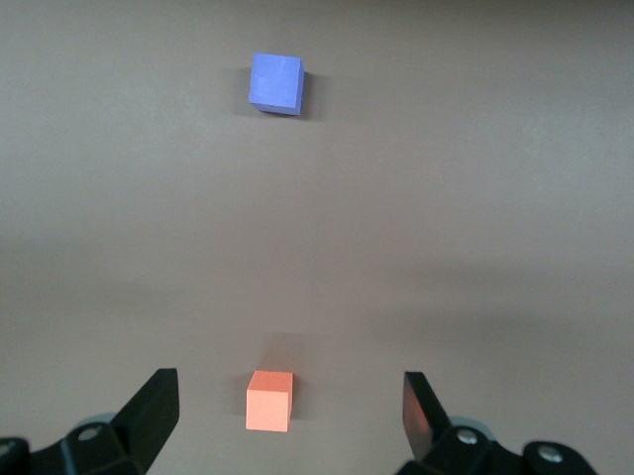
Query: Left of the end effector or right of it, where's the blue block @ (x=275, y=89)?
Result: Left
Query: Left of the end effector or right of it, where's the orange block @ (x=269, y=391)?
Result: Left
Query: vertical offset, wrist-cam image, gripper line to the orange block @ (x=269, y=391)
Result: Down by 0.20 m
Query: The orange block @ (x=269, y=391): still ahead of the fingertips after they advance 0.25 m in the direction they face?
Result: Yes
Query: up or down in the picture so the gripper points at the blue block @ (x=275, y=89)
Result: Up
